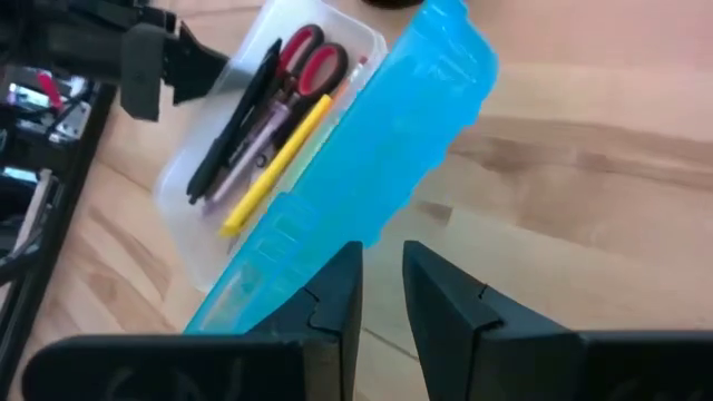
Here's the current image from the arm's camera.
Q1. nearer the camera? point (204, 40) or point (557, 316)
A1. Point (557, 316).

Q2. How far is point (409, 289) from where the picture was taken?
A2. About 4 inches.

Q3. Find the depth of point (77, 98).
A3. About 19 inches.

Q4. Estimate depth: point (103, 281).
A4. About 16 inches.

Q5. Tell me how far it is between point (557, 316) and point (37, 294).
A5. About 25 inches.

Q6. How far into the scene is point (451, 154), counting from the camera?
A6. About 8 inches.

Q7. the depth at point (37, 294)?
A7. About 20 inches.

Q8. Point (103, 281) and point (451, 154): distance?
A8. About 17 inches.

